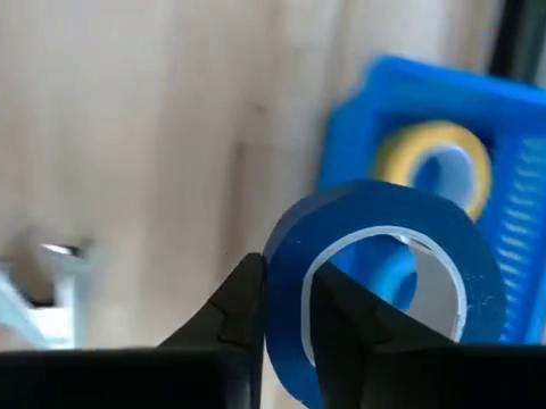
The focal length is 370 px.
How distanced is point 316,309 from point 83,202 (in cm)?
12.8

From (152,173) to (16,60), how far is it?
0.238ft

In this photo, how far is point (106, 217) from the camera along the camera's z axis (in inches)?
6.66

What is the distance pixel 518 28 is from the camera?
8.14 inches

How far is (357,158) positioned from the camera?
150mm

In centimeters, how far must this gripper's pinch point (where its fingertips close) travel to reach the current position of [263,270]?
1.9

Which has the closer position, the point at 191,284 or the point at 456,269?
the point at 456,269

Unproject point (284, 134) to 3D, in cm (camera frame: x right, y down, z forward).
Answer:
(0.6, -3.6, 18.8)

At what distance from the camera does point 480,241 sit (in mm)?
105

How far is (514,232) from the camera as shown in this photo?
0.193 meters

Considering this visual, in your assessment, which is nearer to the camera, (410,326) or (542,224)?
(410,326)

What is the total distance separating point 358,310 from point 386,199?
0.135 ft

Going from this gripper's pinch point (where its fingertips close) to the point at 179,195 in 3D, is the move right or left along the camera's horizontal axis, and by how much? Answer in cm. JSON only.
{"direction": "left", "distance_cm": 5.0}

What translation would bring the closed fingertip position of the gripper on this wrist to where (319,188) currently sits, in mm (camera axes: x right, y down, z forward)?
(19, -27, 83)

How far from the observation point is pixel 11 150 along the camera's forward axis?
15.2cm

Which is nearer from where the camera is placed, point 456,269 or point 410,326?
point 410,326

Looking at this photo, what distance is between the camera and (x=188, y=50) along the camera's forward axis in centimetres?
16.7

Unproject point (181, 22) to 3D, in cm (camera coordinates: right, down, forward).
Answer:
(-4.2, -8.3, 16.4)

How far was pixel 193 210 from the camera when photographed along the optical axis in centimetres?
18.1

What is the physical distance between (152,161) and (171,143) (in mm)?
12

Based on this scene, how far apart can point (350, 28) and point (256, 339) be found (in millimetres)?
171

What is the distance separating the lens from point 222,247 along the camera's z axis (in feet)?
0.620

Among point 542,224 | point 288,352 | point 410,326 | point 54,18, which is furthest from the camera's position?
point 542,224

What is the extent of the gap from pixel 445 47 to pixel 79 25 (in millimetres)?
186

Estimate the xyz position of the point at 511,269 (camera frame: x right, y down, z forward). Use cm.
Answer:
(12.0, 3.3, 19.2)

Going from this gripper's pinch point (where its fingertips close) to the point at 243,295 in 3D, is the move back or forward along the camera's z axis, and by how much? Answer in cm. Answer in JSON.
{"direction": "back", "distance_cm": 3.3}

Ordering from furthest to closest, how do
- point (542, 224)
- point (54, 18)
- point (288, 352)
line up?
point (542, 224) → point (54, 18) → point (288, 352)
